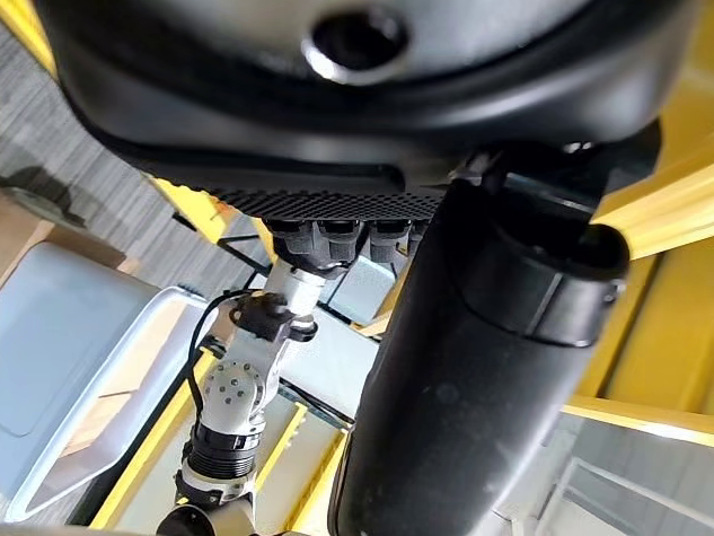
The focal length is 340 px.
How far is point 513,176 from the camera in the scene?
0.051 metres

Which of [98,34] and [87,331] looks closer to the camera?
[98,34]

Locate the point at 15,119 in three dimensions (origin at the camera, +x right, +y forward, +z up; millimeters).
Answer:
(-739, 776, 321)

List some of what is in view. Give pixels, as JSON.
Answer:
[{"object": "pale grey plastic box", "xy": [86, 368]}]

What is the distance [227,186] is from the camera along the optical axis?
0.068 meters

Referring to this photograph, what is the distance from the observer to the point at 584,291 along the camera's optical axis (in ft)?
0.158

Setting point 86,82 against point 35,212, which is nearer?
point 86,82

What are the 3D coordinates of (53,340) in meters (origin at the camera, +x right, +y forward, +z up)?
(-0.590, 0.686, -0.142)

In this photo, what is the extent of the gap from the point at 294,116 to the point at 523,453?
6.7 cm

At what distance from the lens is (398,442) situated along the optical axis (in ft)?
0.220

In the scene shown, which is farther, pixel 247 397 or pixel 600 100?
pixel 247 397

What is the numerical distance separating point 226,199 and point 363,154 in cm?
4.3

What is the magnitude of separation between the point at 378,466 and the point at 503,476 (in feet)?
0.083

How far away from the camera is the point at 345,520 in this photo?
8.4 cm

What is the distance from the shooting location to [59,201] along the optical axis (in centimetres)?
97.5

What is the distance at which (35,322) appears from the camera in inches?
27.39

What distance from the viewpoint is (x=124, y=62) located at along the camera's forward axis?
0.150 ft

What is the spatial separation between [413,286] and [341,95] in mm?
34
